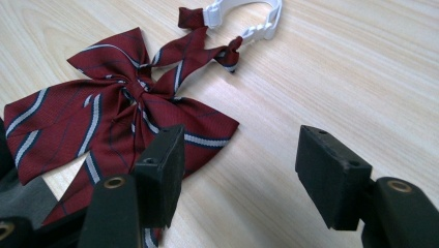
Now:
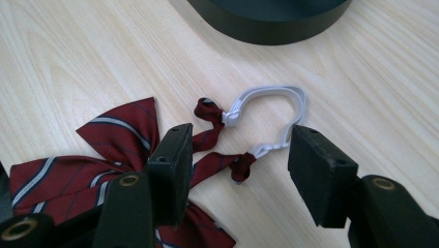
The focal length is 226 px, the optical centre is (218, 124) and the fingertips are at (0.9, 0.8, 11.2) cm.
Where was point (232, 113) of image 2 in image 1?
[211, 6]
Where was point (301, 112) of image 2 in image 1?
[278, 4]
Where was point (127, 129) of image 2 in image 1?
[116, 50]
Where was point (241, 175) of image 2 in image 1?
[231, 60]
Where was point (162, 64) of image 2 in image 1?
[144, 5]
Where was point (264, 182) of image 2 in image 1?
[257, 68]
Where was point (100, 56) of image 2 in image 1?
[88, 11]
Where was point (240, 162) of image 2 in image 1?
[226, 55]
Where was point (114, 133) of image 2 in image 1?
[103, 54]
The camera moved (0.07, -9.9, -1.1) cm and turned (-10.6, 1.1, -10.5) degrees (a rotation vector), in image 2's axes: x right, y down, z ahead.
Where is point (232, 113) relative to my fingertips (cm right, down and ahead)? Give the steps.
Same point in image 1: (211, 6)
Lens distortion: small
Without the rotation = (211, 6) rotated by (10.6, -1.1, 10.5) degrees = (234, -53)
Parallax in y = -53 − 113 = -166 px
Pixels from centre = -53 − 124 = -177 px
Depth = (focal length × move down − pixels from centre × move ahead) / parallax = (226 × (-9.9) − (-177) × (-1.1)) / (-166) = (-2237.4 − 194.7) / (-166) = -2432.1 / (-166) = 14.7 cm
Right of the camera = (x − centre x) × depth / focal length = (232 − 218) × 14.7 / 226 = 0.9 cm
Down from the camera = (y − centre y) × depth / focal length = (113 − 124) × 14.7 / 226 = -0.7 cm
From the fingertips = (right, down, depth) − fingertips = (0.9, -0.7, 14.7) − (0.9, 0.8, 11.2) = (0.0, -1.5, 3.5) cm
Between the fingers? no
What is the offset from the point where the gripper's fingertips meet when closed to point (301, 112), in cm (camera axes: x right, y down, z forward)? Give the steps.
Same point in image 1: (278, 4)
Lens distortion: small
Without the rotation = (278, 4) rotated by (10.6, -1.1, 10.5) degrees = (308, -40)
Parallax in y = -40 − 112 = -152 px
Pixels from centre = -40 − 124 = -164 px
Depth = (focal length × move down − pixels from centre × move ahead) / parallax = (226 × (-9.9) − (-164) × (-1.1)) / (-152) = (-2237.4 − 180.4) / (-152) = -2417.8 / (-152) = 15.9 cm
Right of the camera = (x − centre x) × depth / focal length = (301 − 218) × 15.9 / 226 = 5.8 cm
Down from the camera = (y − centre y) × depth / focal length = (112 − 124) × 15.9 / 226 = -0.8 cm
From the fingertips = (right, down, depth) − fingertips = (5.8, -0.8, 15.9) − (0.9, 0.8, 11.2) = (4.9, -1.6, 4.7) cm
Between the fingers? no
